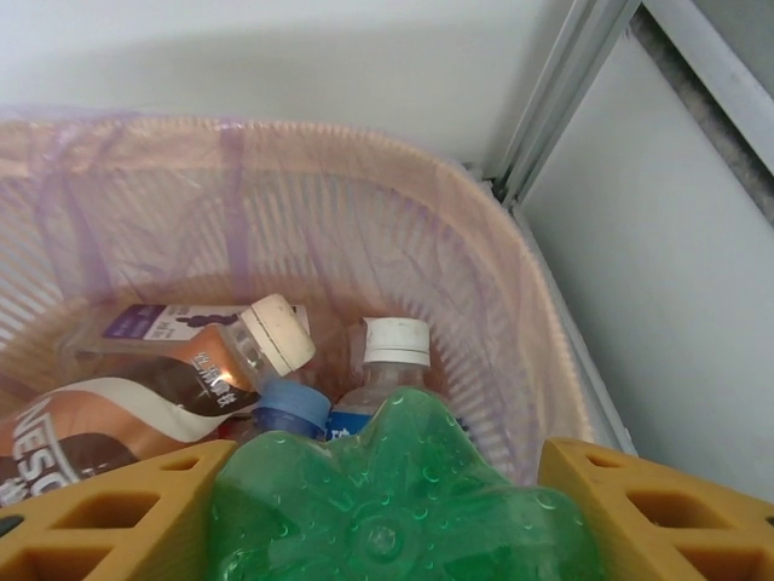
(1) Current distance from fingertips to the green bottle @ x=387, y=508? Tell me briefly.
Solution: 2.6 centimeters.
